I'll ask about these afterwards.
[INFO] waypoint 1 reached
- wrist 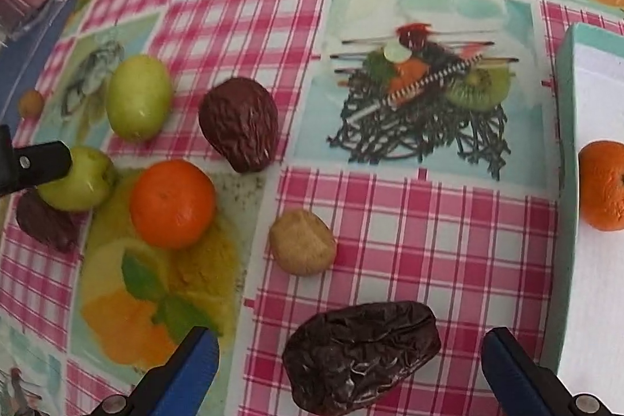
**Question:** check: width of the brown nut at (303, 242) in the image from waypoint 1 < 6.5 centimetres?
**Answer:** yes

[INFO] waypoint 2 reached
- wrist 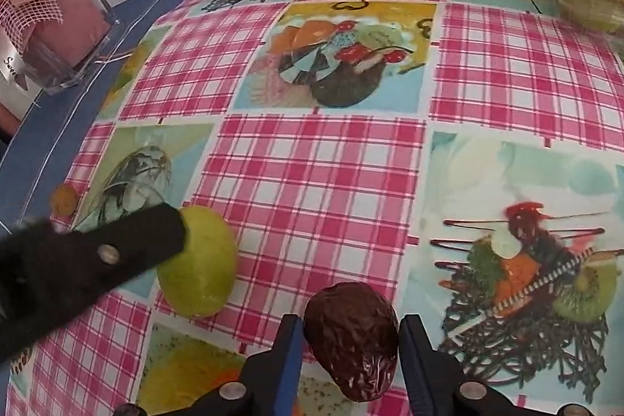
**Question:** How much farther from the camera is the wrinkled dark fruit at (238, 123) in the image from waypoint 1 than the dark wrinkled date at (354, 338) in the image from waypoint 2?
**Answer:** 2.5 centimetres

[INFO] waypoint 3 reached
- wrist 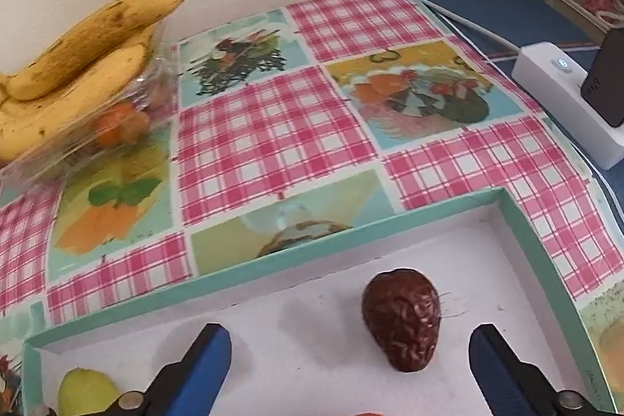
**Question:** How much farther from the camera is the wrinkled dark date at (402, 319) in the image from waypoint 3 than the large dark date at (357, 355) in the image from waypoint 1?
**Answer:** 3.3 centimetres

